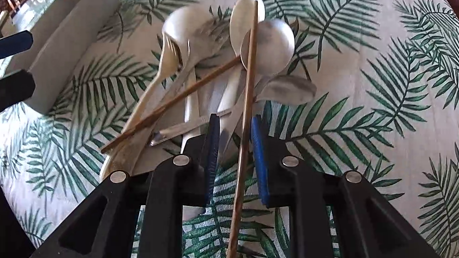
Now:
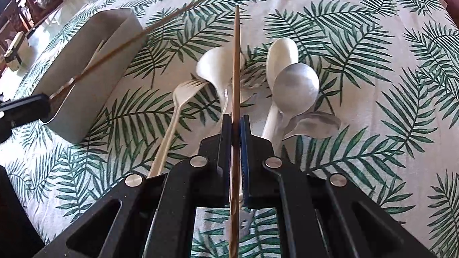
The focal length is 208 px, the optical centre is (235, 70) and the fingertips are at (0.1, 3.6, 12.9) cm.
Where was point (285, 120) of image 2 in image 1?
[252, 82]
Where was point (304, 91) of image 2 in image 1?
[277, 53]
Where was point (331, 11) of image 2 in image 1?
out of view
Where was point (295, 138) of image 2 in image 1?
[263, 104]
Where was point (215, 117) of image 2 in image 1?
[175, 77]
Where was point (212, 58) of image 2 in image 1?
[178, 17]
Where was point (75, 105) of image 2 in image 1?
[43, 74]
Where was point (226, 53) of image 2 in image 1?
[193, 12]
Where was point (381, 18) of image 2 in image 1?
out of view
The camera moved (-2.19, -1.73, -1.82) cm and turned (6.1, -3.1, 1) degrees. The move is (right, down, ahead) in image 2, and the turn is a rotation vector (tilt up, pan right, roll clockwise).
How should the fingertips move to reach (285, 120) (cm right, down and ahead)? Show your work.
Same point in image 1: (252, 82)
Lens distortion: too large to triangulate
Estimated depth ≈ 17.7 cm
Right of the camera ≈ 4.5 cm
Down from the camera ≈ 4.5 cm
Offset = (right, down, depth) - fingertips = (4.5, 4.5, 17.7) - (0.1, 3.6, 12.9) = (4.4, 0.9, 4.8) cm
Between the fingers? no
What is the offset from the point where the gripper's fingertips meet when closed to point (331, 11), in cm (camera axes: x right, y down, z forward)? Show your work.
Same point in image 1: out of view, so can't triangulate
Estimated depth ≈ 26.9 cm
Right of the camera ≈ 13.9 cm
Down from the camera ≈ -8.5 cm
Offset = (right, down, depth) - fingertips = (13.9, -8.5, 26.9) - (0.1, 3.6, 12.9) = (13.8, -12.1, 14.0) cm
Between the fingers? no
